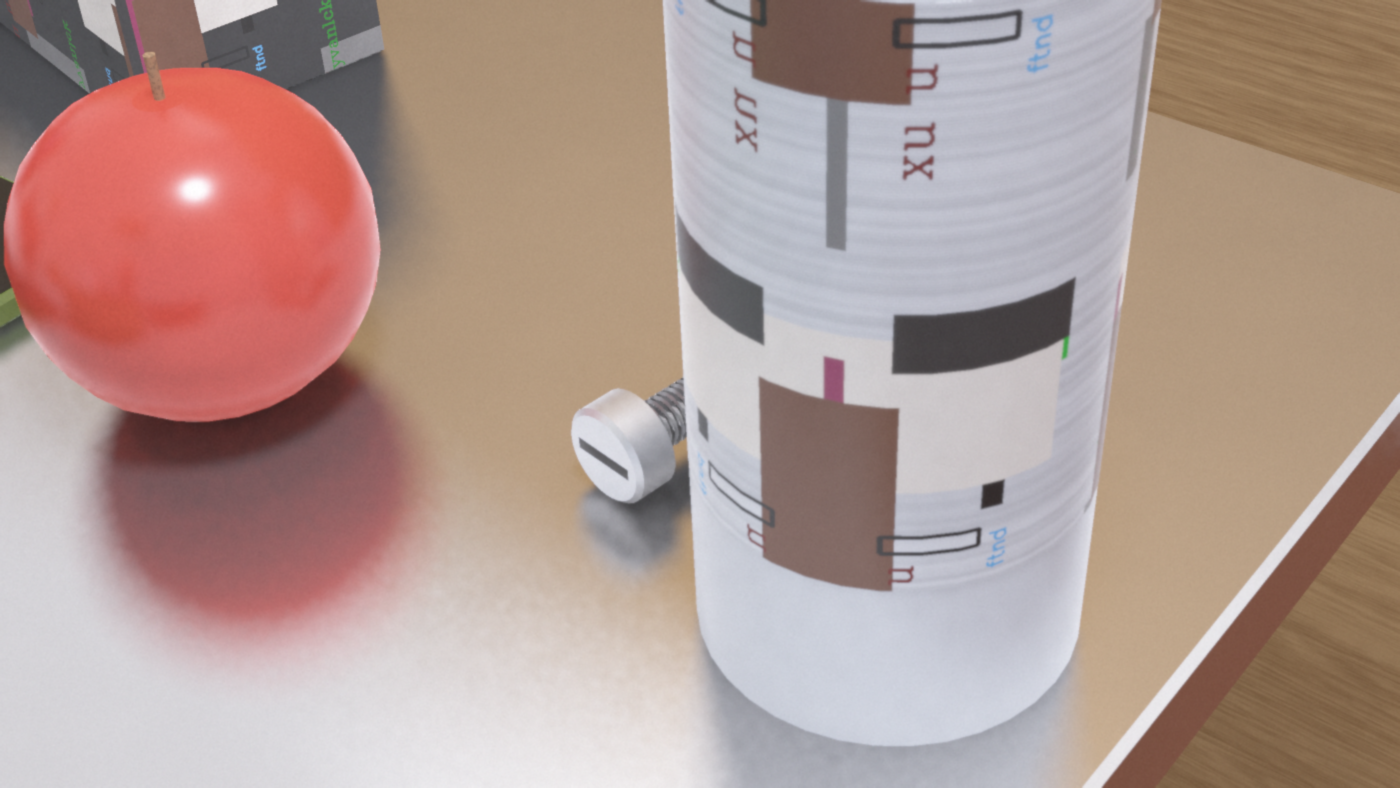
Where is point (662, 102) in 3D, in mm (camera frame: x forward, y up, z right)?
(525, 83, -11)

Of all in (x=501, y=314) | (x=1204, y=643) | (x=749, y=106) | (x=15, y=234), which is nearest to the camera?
(x=749, y=106)

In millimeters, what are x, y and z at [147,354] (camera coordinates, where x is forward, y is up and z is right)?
(380, 8, -114)

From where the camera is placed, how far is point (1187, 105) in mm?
601

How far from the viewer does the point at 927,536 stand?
0.306 meters

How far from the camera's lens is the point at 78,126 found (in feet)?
1.261

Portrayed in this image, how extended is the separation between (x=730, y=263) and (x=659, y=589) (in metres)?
0.105

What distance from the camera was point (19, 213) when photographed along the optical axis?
1.261 ft

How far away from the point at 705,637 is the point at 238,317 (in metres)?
0.117

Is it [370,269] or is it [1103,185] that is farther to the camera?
[370,269]

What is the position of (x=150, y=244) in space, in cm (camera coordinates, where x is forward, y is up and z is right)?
(37.1, 3.0, -11.1)

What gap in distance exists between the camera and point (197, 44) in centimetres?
51.2

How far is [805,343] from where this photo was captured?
28.6 centimetres

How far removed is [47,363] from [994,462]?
0.815ft

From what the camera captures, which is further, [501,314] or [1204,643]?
[501,314]

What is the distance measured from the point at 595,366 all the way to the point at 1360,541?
0.341 metres

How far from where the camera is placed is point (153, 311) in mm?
374

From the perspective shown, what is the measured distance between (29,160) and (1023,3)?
23.5cm

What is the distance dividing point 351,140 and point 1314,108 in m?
0.294

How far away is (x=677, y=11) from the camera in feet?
0.893

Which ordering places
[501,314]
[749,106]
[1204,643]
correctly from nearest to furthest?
[749,106]
[1204,643]
[501,314]

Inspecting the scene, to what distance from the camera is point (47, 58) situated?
55.7cm

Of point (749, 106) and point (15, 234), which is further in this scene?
point (15, 234)
